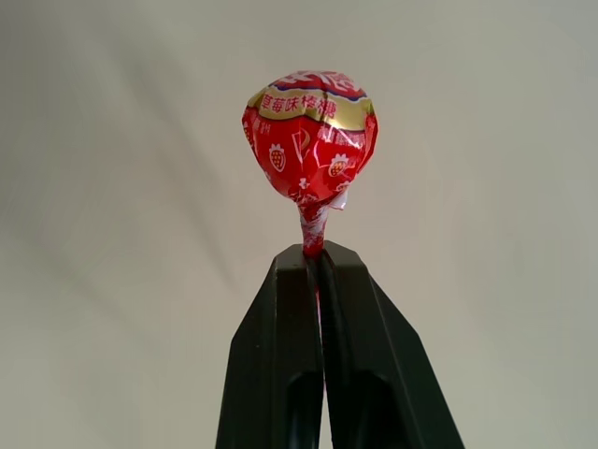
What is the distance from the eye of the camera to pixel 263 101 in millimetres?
78

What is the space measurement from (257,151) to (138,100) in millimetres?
97

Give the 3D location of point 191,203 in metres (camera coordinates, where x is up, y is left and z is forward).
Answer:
(0.008, 0.041, 0.150)

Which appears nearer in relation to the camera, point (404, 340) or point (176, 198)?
point (404, 340)

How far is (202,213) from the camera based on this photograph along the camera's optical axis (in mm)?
150

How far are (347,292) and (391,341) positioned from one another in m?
0.013

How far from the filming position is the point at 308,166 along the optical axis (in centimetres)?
7.5

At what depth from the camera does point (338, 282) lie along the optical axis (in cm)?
7.6

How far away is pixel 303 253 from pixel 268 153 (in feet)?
0.087

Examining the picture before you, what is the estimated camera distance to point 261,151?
7.9cm

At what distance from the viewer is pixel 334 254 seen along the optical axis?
86 millimetres

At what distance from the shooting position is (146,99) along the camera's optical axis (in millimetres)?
151

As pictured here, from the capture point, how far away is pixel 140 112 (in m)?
0.151

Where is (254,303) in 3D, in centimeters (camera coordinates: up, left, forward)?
(-1.6, 0.8, 7.3)

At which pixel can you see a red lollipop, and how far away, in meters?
[312, 150], 0.074 meters

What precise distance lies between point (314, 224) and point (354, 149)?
0.78 inches

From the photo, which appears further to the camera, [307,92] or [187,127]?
[187,127]
